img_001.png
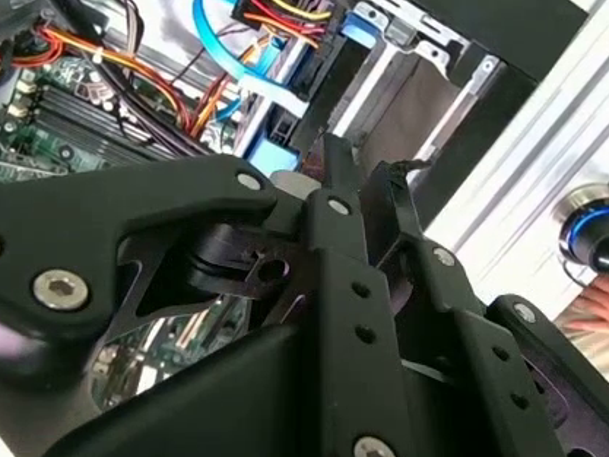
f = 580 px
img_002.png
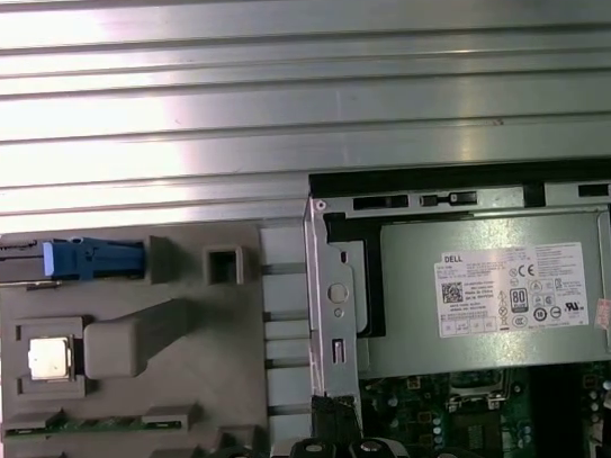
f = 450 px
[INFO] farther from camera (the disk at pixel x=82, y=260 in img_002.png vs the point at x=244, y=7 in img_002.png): point at x=244, y=7 in img_002.png
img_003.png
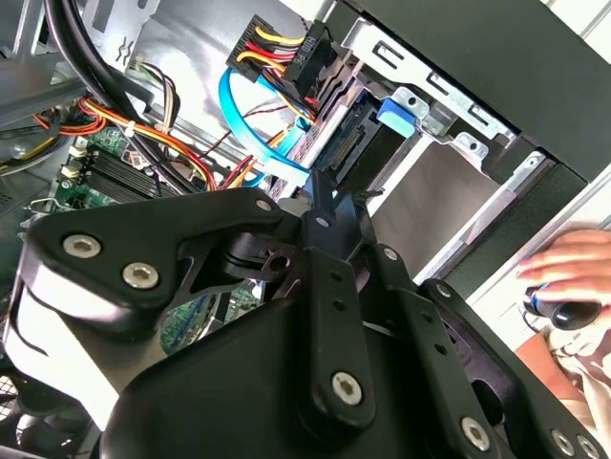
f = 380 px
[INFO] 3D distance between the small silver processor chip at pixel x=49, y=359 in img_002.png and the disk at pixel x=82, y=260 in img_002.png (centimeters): 16.3
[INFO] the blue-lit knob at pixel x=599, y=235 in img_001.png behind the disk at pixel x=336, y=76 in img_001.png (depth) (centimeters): 17.8
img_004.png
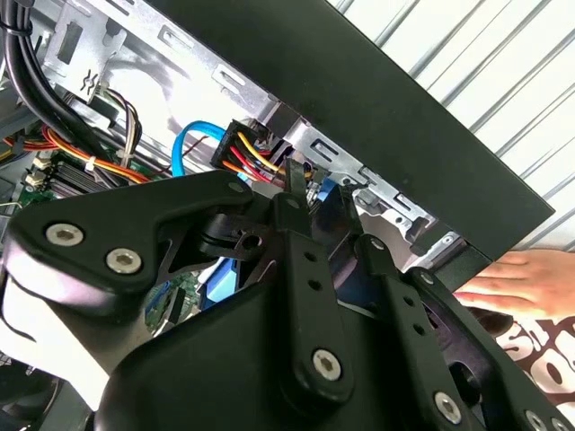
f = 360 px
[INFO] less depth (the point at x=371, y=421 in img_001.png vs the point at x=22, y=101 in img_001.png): point at x=371, y=421 in img_001.png
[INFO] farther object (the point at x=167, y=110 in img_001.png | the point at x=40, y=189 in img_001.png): point at x=167, y=110 in img_001.png
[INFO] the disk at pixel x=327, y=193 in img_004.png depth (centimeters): 16.6
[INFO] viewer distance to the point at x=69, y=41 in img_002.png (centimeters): 38.3
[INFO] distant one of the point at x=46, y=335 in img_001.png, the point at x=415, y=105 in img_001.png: point at x=415, y=105 in img_001.png
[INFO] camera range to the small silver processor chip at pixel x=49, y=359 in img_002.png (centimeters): 34.9
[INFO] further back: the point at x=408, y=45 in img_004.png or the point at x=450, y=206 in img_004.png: point at x=408, y=45 in img_004.png
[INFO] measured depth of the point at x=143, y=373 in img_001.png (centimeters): 53.5
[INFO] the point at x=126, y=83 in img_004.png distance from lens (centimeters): 29.2
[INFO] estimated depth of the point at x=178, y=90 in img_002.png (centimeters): 38.3
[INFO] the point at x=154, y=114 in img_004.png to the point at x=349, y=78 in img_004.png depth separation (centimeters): 17.9
